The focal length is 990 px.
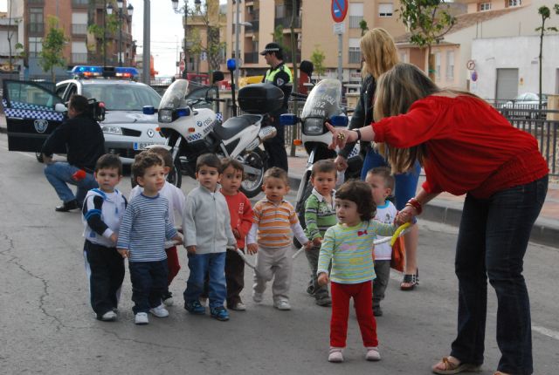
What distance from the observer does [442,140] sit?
487cm

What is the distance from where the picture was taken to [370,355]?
5.58 meters

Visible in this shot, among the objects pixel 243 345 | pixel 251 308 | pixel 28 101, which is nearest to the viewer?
pixel 243 345

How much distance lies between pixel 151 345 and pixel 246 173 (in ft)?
24.8

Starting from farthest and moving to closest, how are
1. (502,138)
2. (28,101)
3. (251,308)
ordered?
1. (28,101)
2. (251,308)
3. (502,138)

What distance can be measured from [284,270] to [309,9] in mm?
71449

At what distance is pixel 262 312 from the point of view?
6.80 m

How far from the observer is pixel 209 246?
6.49 meters

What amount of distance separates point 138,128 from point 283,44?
205 ft

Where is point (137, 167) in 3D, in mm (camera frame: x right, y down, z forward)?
(-908, -131, 6344)

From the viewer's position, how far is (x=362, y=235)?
566 cm

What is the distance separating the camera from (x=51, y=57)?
70.9 meters

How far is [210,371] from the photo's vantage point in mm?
5301

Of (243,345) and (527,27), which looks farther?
(527,27)

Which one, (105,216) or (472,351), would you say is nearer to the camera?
(472,351)

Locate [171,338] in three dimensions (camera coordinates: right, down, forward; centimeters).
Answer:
(-65, 92, 601)

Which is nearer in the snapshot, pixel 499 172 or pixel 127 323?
pixel 499 172

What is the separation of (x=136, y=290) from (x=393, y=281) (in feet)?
8.00

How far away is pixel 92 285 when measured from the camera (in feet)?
21.1

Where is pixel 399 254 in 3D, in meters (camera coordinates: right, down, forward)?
(0.85, 0.47, 7.01)

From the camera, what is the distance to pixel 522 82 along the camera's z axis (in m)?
55.9

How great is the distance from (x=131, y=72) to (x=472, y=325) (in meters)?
16.6

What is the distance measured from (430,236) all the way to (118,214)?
195 inches
